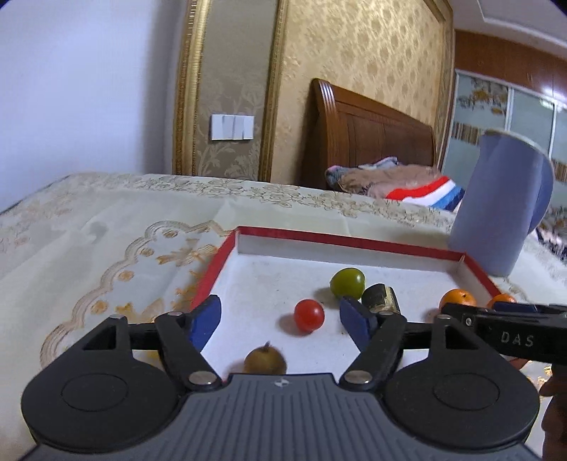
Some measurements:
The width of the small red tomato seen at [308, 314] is 25 mm.
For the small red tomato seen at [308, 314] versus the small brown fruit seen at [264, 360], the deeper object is the small red tomato.
